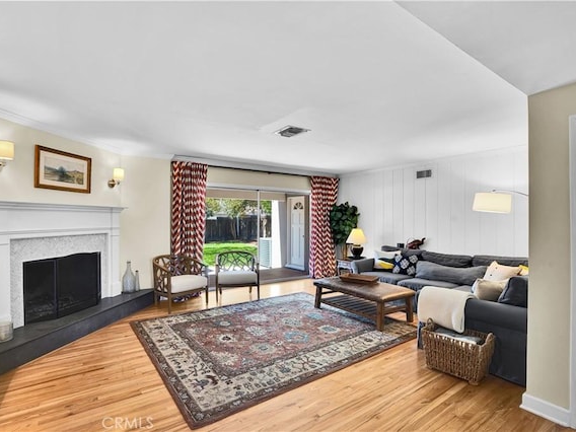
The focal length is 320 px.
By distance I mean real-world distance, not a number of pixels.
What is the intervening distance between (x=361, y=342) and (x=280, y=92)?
8.65 ft

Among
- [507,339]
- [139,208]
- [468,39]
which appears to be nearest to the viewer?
[468,39]

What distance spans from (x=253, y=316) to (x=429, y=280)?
2.74m

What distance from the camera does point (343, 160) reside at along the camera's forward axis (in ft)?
18.7

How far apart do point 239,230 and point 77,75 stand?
4342mm

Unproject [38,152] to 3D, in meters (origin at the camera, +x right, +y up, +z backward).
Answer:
(-2.74, 0.69, -3.36)

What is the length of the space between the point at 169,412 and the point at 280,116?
2704mm

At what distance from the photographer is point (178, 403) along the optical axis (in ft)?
7.35

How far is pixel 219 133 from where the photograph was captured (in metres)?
3.84

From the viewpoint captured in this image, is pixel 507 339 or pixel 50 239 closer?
pixel 507 339

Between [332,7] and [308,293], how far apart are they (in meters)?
4.68

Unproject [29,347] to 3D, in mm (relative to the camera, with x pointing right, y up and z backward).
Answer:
(-2393, -1217, -2835)

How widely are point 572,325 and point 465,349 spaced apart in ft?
2.41

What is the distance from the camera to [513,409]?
2.27m

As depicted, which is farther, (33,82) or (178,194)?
(178,194)

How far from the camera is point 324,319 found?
413 centimetres

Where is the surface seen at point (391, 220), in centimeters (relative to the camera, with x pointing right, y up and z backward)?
(206, -9, -641)

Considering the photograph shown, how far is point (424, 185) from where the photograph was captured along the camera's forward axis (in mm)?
5849

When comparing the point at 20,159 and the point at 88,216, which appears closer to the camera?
the point at 20,159

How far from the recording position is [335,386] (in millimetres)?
2536

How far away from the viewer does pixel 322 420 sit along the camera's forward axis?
211 centimetres

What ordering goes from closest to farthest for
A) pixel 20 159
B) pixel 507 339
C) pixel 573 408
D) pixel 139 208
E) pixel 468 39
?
pixel 468 39
pixel 573 408
pixel 507 339
pixel 20 159
pixel 139 208

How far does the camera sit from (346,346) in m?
3.31
